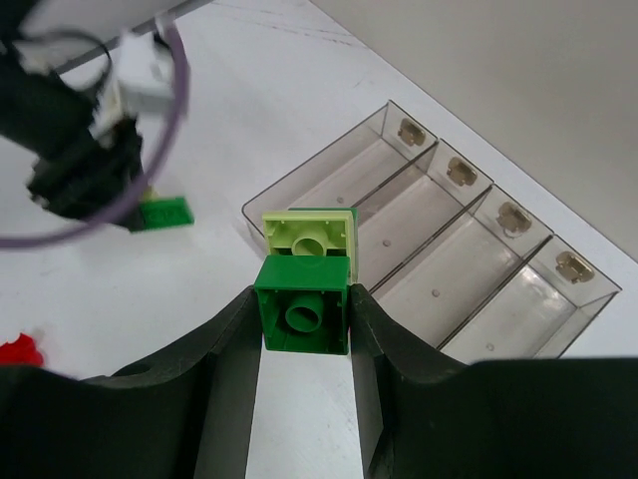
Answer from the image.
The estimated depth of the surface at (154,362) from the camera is 3in.
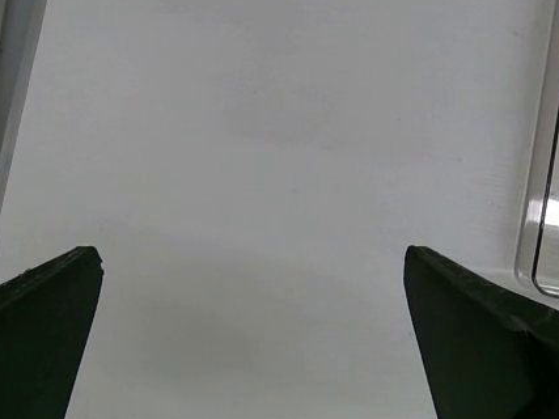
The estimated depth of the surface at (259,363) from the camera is 14in.
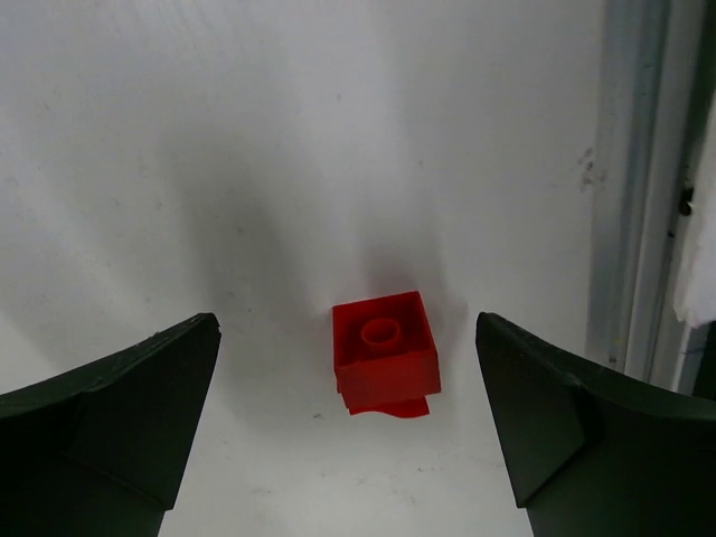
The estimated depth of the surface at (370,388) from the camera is 5in.
